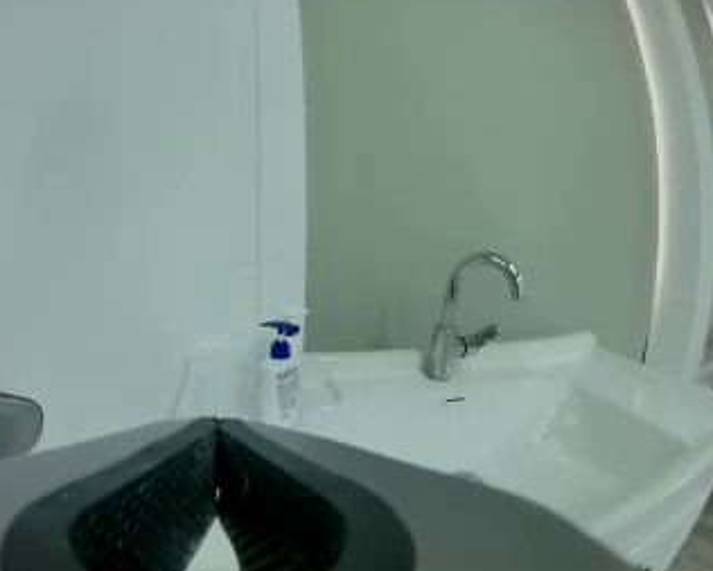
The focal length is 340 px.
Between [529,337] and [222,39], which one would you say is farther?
[529,337]

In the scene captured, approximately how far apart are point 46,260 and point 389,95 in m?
0.941

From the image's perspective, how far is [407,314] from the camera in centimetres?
96.6

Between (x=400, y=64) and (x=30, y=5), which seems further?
(x=400, y=64)

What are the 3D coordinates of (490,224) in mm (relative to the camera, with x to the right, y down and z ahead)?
(390, -167, 1013)

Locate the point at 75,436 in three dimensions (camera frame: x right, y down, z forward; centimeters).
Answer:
(-60.7, 37.5, 57.3)

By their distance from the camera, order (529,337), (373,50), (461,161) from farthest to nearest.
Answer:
(529,337) > (461,161) > (373,50)

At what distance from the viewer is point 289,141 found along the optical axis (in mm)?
629

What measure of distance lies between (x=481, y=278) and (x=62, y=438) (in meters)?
1.177

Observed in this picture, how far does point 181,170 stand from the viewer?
1.881 feet

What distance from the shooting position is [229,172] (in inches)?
23.72

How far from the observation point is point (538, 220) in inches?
42.06

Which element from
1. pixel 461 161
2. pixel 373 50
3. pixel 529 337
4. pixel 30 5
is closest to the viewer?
pixel 30 5

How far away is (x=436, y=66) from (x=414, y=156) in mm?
283

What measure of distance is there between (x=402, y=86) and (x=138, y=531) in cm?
102.7

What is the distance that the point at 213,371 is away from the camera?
2.017 ft

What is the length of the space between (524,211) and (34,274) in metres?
1.308

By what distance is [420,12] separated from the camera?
34.27 inches

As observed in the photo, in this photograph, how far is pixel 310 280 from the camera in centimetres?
86.7

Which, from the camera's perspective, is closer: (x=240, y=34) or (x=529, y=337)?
(x=240, y=34)

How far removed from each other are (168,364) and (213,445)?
2.083 ft

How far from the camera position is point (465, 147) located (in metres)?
0.959

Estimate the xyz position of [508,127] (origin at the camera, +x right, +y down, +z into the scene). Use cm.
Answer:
(47.8, -45.0, 99.8)
